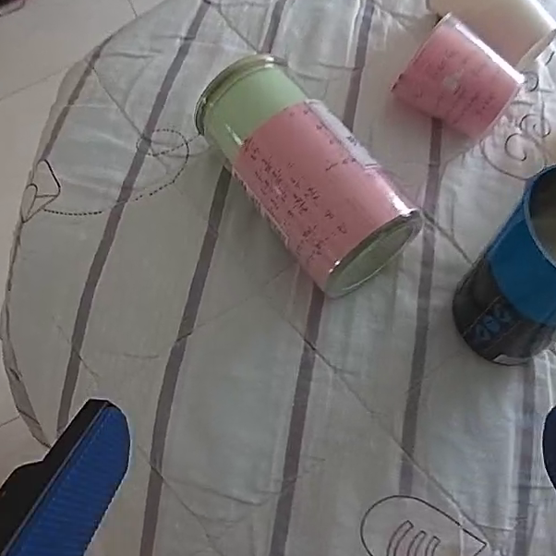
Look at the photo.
to get centred horizontally in the frame, the small pink cup needs to go left.
The small pink cup, as compared with the striped cloth near (300, 426), is found further to the right in the image.
In image terms, the vertical direction the small pink cup must move to reach the striped cloth near (300, 426) is down.
